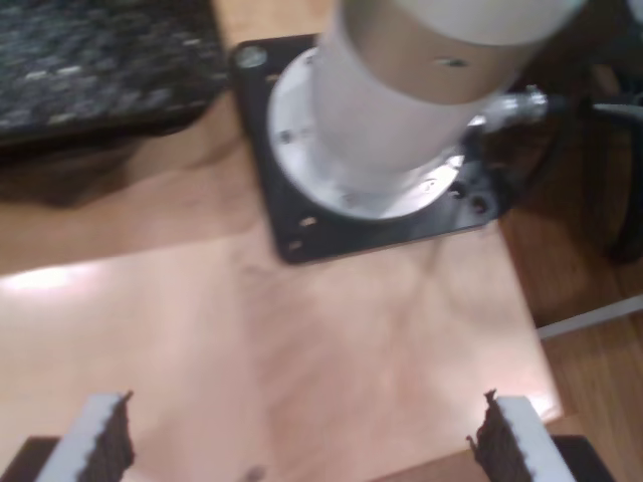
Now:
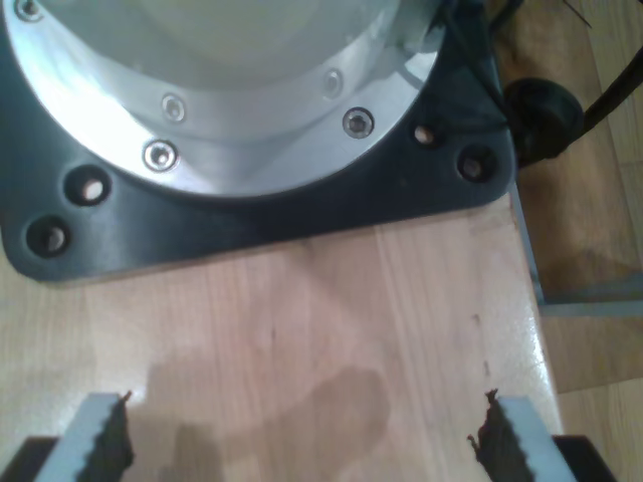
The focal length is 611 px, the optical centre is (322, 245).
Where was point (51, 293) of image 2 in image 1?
[294, 269]
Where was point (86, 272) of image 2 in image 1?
[312, 258]
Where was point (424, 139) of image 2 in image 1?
[455, 193]
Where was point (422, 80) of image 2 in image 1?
[458, 168]
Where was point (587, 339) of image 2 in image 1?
hidden
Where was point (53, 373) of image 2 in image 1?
[299, 306]
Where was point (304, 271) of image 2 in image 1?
[407, 257]
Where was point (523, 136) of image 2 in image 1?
[498, 192]
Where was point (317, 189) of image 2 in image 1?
[417, 215]
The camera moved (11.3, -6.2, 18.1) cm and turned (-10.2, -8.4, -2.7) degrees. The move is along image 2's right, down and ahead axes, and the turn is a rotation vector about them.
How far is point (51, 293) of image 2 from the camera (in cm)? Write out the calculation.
In image 1: (294, 269)
Lens distortion: small
Corrected for the turn = (294, 269) rotated by (10.2, 8.4, 2.7) degrees = (386, 160)
Shift in x = 386 - 51 = 335 px
Pixels from centre = 386 - 322 = 64 px
Depth = (focal length × move right - pixels from centre × move ahead) / shift = (611 × 11.3 - 64 × 18.1) / 335 = (6904.3 - 1158.4) / 335 = 5745.9 / 335 = 17.2 cm
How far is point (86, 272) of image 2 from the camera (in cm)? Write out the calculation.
In image 1: (312, 258)
Lens distortion: small
Corrected for the turn = (312, 258) rotated by (10.2, 8.4, 2.7) degrees = (405, 150)
Shift in x = 405 - 86 = 319 px
Pixels from centre = 405 - 322 = 83 px
Depth = (focal length × move right - pixels from centre × move ahead) / shift = (611 × 11.3 - 83 × 18.1) / 319 = (6904.3 - 1502.3) / 319 = 5402 / 319 = 16.9 cm
